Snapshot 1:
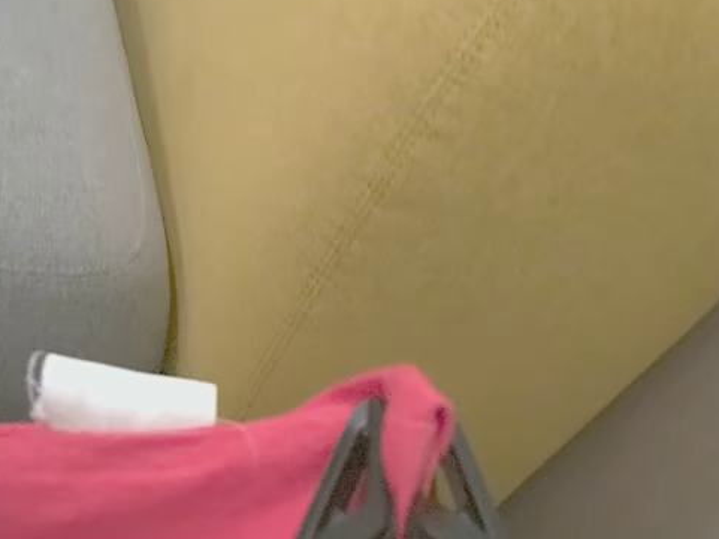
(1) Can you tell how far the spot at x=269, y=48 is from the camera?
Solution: About 49.3 centimeters.
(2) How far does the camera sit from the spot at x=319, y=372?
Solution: About 45.3 centimeters.
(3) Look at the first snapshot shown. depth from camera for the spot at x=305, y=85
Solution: About 43.5 centimeters.
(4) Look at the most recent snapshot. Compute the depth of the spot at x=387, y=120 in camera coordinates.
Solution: About 37.9 centimeters.
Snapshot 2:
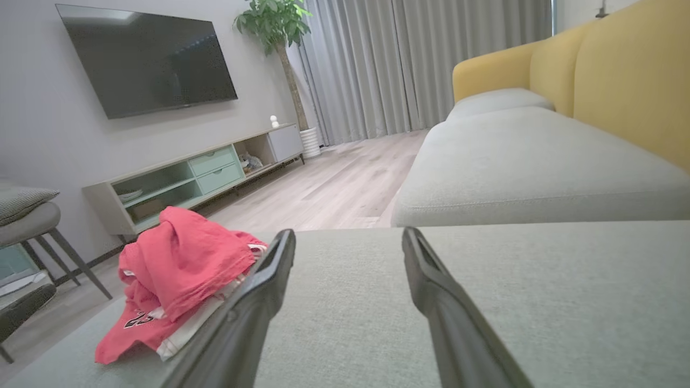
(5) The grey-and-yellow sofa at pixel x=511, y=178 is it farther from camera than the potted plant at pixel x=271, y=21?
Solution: No.
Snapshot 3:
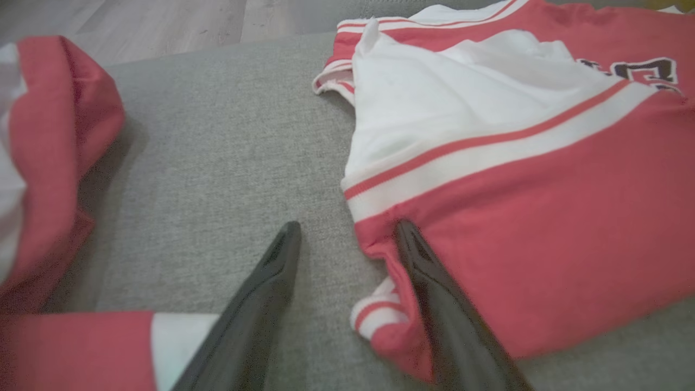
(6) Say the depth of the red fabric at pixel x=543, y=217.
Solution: About 9.0 centimeters.
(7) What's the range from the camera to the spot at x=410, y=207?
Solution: About 9.7 centimeters.
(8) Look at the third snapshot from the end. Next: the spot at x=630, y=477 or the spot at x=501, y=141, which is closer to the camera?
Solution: The spot at x=501, y=141.
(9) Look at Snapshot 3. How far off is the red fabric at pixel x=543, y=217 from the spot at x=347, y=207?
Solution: About 7.0 centimeters.
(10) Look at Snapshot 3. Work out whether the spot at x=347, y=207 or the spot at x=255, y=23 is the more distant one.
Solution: The spot at x=255, y=23.
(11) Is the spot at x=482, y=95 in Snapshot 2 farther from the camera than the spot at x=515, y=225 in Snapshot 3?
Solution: Yes.
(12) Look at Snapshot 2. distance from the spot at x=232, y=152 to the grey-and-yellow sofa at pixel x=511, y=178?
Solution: About 228.7 centimeters.
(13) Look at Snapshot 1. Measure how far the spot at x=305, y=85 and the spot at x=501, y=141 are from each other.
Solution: About 12.7 centimeters.
